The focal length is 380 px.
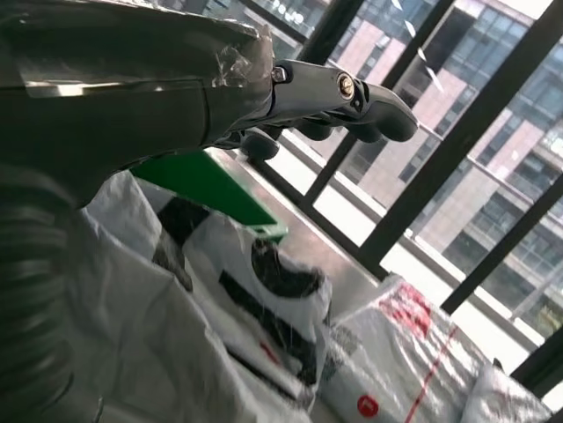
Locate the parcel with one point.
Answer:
[207, 292]

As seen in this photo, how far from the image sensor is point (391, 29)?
263.0 cm

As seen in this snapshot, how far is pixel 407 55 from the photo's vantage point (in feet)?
8.397

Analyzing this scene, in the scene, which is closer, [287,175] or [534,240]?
[534,240]

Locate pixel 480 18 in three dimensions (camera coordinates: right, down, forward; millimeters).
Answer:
(1275, -1238, 2303)

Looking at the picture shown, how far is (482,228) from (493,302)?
496mm

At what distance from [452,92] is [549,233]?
108.3 centimetres

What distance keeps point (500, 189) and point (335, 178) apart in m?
1.155

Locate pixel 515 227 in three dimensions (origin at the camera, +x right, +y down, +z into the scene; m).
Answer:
(1.476, 0.103, 2.246)

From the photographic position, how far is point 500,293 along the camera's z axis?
235.2cm

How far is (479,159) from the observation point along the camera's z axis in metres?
2.352

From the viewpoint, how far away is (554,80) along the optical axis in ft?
6.918

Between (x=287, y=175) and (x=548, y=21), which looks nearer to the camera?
(x=548, y=21)

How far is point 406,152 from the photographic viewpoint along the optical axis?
2601 millimetres

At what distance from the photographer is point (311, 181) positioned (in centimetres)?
297.0

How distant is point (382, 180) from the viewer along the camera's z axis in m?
2.700

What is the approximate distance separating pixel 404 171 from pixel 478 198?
52.3 cm
